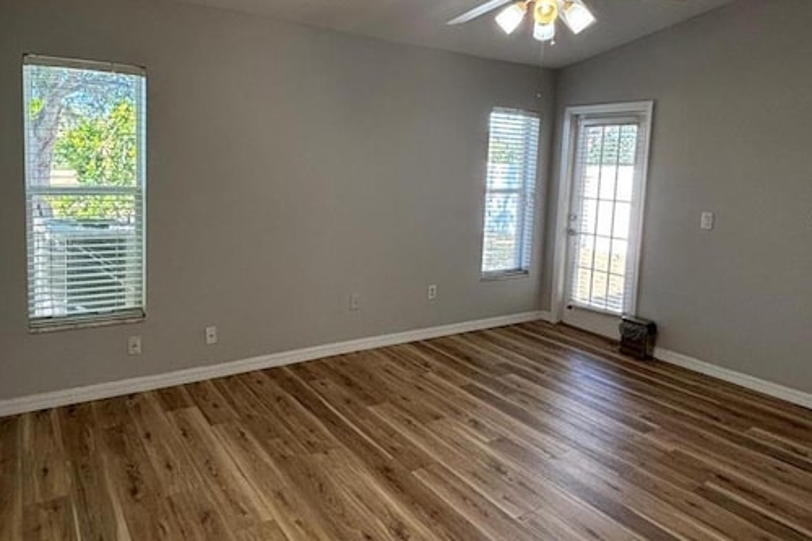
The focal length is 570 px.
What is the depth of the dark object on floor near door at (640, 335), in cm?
469.5
